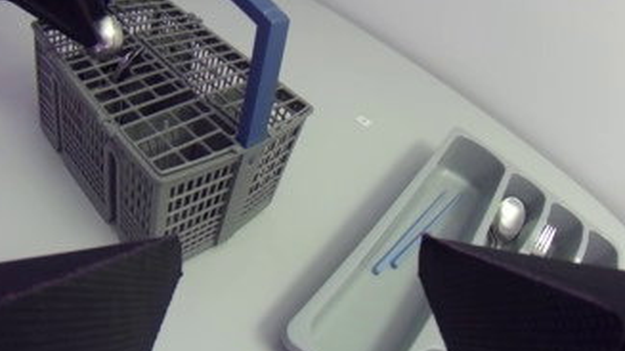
Q1. The point at (100,199) is how far from the camera? Round it. Reply in plain English.
A1. From where the picture was taken, the point at (100,199) is about 32 cm away.

Q2. What's the camera's distance to the point at (86,178)? Round it. Reply in plain English.
A2. The depth of the point at (86,178) is 32 cm.

Q3. Say the depth of the point at (111,142). Round it. Reply in plain English.
A3. The z-distance from the camera to the point at (111,142) is 26 cm.

Q4. The point at (129,203) — depth? Round it. Reply in plain English.
A4. From where the picture was taken, the point at (129,203) is about 28 cm away.

Q5. If you stretched a string from the point at (86,178) straight to the point at (186,23), how long would it be? Round it. Reply in plain English.
A5. The distance of the point at (86,178) from the point at (186,23) is about 17 cm.

Q6. From the camera, how far is the point at (186,23)? Round it. Reply in plain English.
A6. Relative to the camera, the point at (186,23) sits at a depth of 37 cm.

Q7. Estimate the distance between the camera and the point at (199,102). Round it. Reply in plain English.
A7. Relative to the camera, the point at (199,102) sits at a depth of 30 cm.

Q8. What's the depth of the point at (260,302) in this frame? Round it. Reply in plain English.
A8. The distance from the camera to the point at (260,302) comes out to 34 cm.

